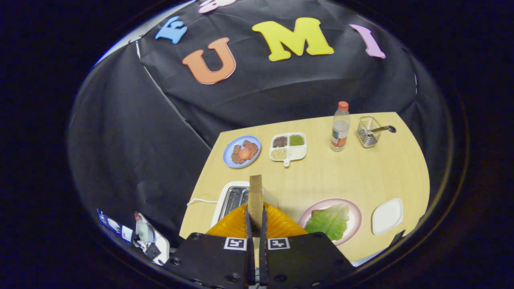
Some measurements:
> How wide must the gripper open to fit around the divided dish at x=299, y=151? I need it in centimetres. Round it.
16 centimetres
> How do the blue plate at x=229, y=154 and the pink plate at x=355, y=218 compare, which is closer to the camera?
the pink plate
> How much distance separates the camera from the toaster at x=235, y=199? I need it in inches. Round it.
13 inches
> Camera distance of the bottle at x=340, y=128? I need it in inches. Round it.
15 inches
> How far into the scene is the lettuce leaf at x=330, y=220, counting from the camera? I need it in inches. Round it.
11 inches
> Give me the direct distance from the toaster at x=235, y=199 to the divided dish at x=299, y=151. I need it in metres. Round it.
0.34 metres
